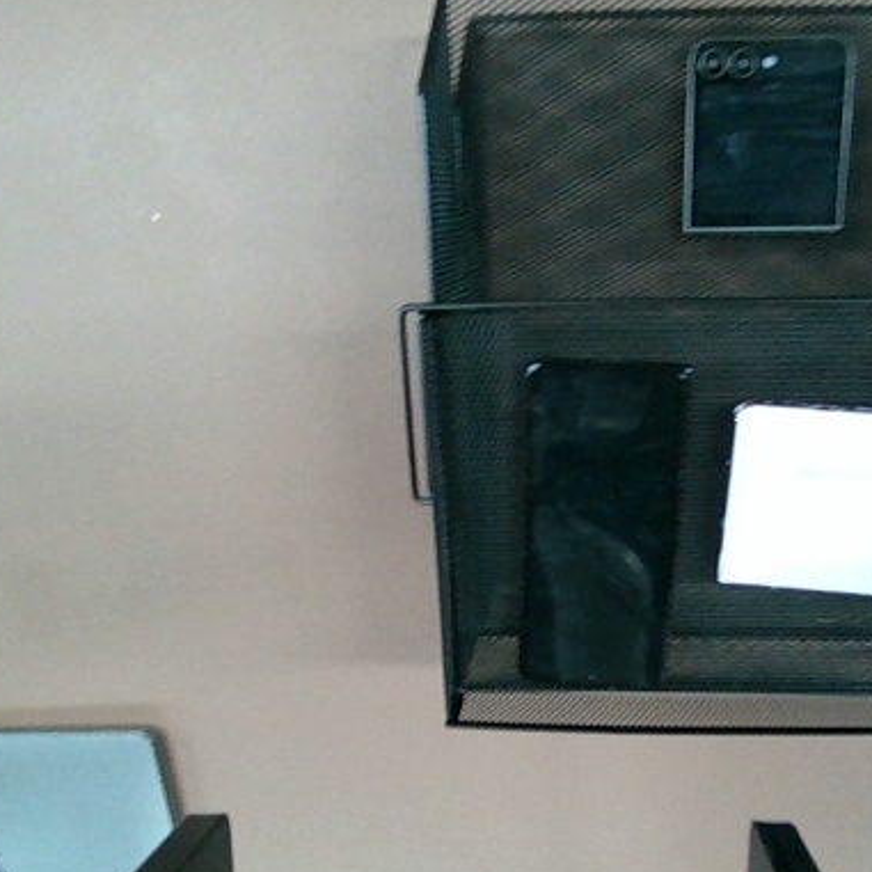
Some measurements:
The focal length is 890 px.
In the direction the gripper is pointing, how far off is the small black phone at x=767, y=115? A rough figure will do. The small black phone at x=767, y=115: 10in.
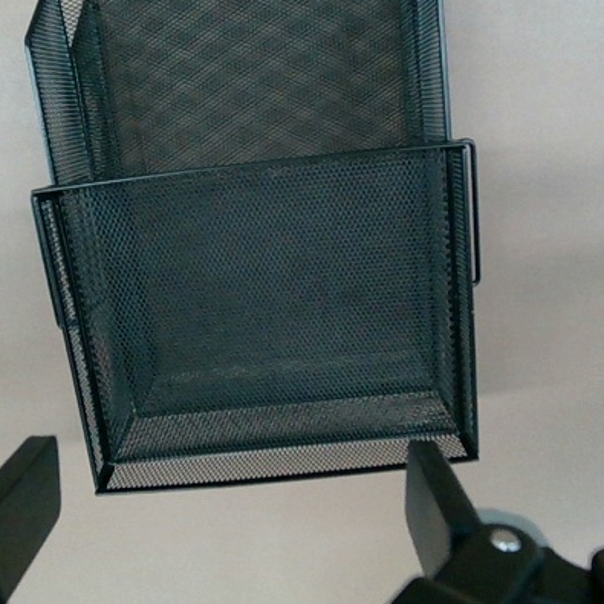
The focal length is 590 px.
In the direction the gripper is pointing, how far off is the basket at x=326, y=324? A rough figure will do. The basket at x=326, y=324: 13in.
